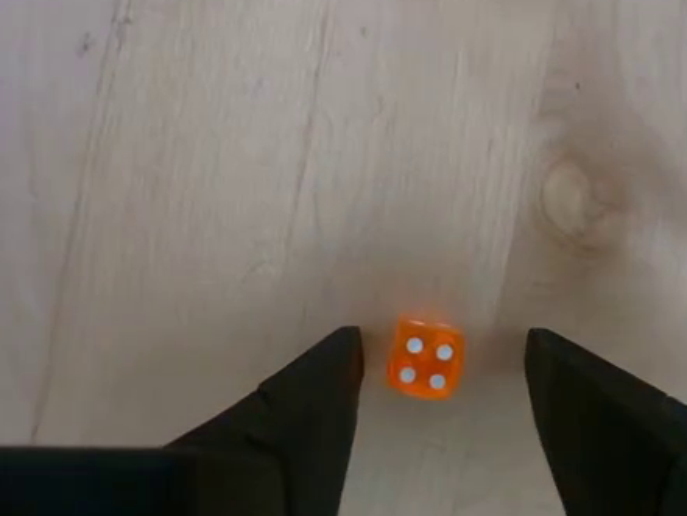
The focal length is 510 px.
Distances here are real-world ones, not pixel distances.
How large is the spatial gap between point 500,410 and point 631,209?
0.184 ft

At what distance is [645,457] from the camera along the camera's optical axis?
0.059 meters

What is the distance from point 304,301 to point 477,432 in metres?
0.050

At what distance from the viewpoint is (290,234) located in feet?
0.373

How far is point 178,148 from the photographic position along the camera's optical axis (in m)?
0.114

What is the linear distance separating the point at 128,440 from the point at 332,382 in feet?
0.203

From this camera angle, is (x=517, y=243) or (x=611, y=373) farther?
(x=517, y=243)

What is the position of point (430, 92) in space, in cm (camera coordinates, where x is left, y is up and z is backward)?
(-2.0, 3.7, -11.3)

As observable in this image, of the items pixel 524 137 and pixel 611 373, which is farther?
pixel 524 137

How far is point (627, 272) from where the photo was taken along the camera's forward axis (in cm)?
11.3

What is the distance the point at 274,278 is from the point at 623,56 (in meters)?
0.095

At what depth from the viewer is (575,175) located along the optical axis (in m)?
0.112

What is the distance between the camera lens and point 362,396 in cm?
11.4

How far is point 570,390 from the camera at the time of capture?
0.261 ft

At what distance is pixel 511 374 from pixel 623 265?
0.121ft

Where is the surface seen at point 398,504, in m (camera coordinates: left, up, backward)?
(-0.013, -0.057, -0.115)

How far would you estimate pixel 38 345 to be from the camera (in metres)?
0.115

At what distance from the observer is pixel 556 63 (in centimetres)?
11.2

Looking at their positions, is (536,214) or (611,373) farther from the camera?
(536,214)

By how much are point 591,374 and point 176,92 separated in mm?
100

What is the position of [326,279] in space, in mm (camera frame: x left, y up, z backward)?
(4, -5, -114)
